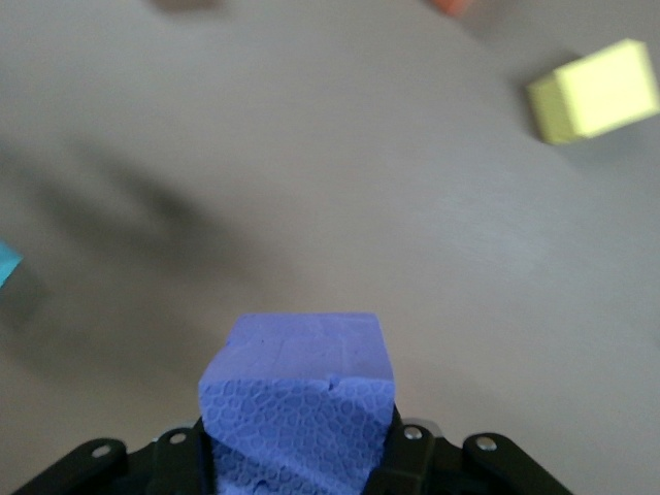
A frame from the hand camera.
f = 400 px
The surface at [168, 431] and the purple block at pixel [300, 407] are 40 mm apart.
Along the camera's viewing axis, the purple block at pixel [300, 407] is 114 mm out.
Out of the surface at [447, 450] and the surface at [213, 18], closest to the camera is the surface at [447, 450].
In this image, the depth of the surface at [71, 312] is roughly 435 mm.
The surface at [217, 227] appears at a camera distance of 415 mm.
